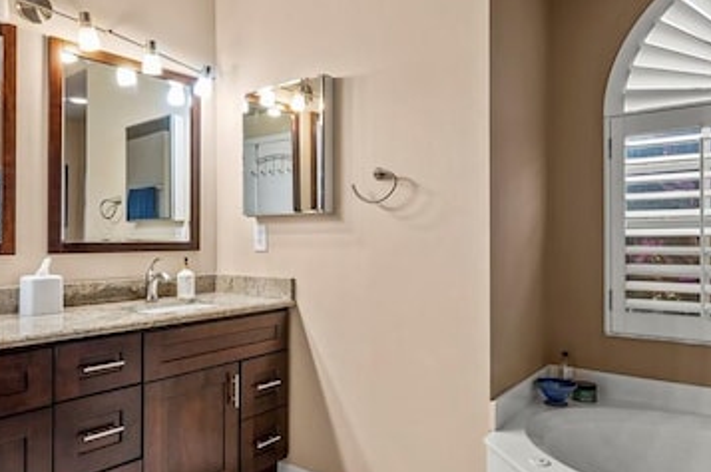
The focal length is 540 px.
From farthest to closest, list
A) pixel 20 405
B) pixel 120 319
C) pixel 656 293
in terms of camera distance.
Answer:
1. pixel 656 293
2. pixel 120 319
3. pixel 20 405

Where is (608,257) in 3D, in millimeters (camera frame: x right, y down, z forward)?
(1091, 90, 2465)

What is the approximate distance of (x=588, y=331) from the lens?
2526 millimetres

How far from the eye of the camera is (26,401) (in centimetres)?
163

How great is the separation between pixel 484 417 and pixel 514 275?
56 centimetres

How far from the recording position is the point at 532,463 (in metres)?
1.80

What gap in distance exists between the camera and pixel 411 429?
2253 millimetres

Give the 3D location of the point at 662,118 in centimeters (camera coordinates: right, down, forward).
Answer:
(126, -49, 234)

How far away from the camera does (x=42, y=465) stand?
5.49 ft

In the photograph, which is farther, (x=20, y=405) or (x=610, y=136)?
(x=610, y=136)

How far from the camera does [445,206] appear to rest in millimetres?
2138

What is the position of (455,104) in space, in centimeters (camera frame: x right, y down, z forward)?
(38, -51, 211)

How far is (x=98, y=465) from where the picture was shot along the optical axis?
183 centimetres

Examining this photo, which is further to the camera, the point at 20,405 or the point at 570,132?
the point at 570,132

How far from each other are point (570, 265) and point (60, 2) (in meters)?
2.56

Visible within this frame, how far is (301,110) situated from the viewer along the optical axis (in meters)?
2.49

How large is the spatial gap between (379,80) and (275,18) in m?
0.74

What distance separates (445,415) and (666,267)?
1.10 meters

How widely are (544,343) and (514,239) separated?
24.2 inches

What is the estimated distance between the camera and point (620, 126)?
2.42m

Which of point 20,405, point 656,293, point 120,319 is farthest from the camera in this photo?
point 656,293

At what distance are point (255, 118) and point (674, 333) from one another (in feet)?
6.84

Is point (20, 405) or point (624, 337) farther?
point (624, 337)
